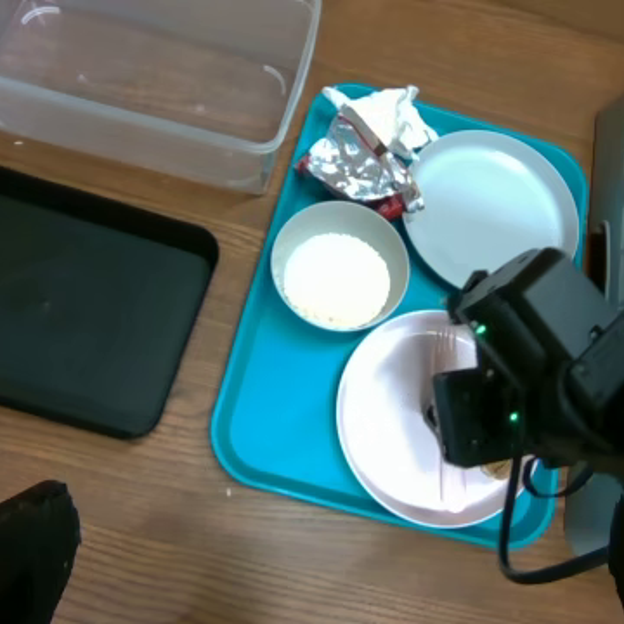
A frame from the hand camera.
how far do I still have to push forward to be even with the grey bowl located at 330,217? around 43.0 centimetres
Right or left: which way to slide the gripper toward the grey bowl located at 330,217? left
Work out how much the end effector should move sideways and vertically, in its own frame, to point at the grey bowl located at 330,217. 1.4 centimetres left, then 7.6 centimetres down
